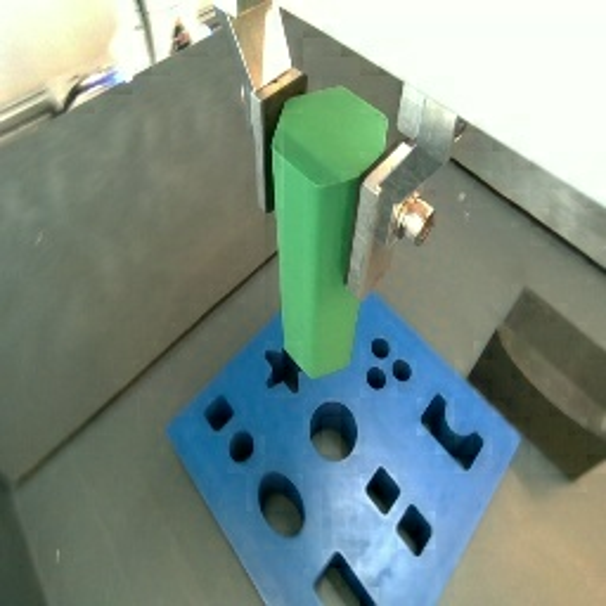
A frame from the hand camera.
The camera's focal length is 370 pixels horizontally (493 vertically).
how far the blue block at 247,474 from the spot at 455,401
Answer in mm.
Estimated: 199 mm.
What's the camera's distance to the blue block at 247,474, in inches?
12.5 in.
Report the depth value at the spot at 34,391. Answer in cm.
Approximately 36.5 cm.
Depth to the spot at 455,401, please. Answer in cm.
The depth is 34.9 cm.
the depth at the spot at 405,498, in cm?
30.9 cm, roughly.
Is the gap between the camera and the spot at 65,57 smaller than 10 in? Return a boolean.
false
